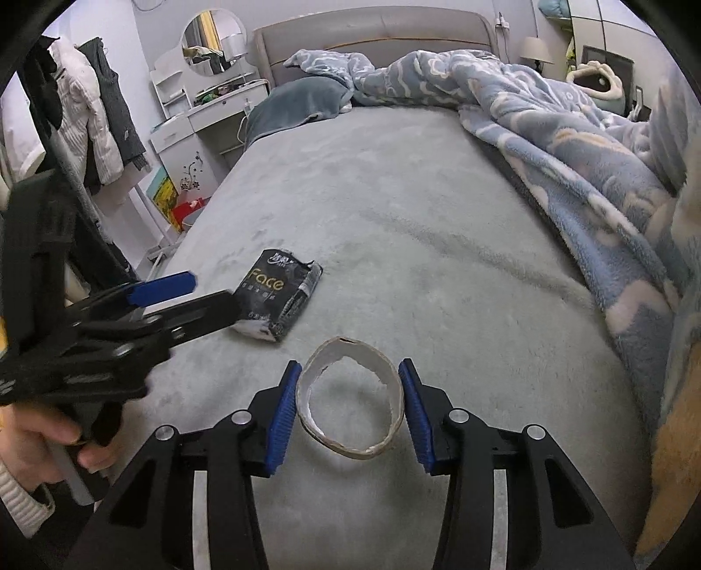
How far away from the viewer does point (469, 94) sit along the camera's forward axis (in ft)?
1.48

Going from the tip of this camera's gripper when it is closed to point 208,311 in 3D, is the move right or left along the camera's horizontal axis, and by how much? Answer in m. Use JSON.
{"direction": "left", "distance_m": 0.068}

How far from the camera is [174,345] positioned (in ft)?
0.32

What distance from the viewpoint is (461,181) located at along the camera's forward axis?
0.29m

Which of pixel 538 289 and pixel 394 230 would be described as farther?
pixel 394 230

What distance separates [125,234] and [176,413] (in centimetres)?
141.0

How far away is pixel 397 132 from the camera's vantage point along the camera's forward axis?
0.48 meters

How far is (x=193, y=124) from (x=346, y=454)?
171.7 cm

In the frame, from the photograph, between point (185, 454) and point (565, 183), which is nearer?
point (185, 454)

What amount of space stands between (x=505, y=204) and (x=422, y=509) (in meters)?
0.28

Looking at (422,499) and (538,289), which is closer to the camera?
(422,499)

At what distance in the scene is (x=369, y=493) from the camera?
0.340 ft

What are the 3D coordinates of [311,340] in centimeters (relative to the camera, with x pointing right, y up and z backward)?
(-2.5, -2.9, -17.4)

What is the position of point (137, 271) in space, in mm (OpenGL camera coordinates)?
(-1120, 129, -1086)

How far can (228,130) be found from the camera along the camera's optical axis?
1371 mm

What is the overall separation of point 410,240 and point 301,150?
1.298 feet

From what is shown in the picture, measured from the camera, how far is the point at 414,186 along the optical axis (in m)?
0.29

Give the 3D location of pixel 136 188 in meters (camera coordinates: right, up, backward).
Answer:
(-1.021, 0.514, -0.908)

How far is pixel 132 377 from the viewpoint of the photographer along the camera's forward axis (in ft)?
0.22

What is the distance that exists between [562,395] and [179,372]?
261mm

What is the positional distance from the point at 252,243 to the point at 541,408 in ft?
0.96

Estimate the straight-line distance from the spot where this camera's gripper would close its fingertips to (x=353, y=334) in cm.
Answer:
4.3

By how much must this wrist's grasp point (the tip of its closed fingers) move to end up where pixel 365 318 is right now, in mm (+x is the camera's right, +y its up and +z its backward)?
(9, 21, -48)

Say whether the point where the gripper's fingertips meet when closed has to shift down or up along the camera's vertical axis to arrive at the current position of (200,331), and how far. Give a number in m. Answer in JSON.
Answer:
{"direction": "up", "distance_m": 0.020}

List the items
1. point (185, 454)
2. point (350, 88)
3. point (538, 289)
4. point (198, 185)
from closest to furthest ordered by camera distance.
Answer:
point (185, 454) < point (538, 289) < point (350, 88) < point (198, 185)

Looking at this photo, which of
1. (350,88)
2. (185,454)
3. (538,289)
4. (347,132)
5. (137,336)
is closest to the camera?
(185,454)

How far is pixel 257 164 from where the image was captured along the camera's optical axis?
0.50 metres
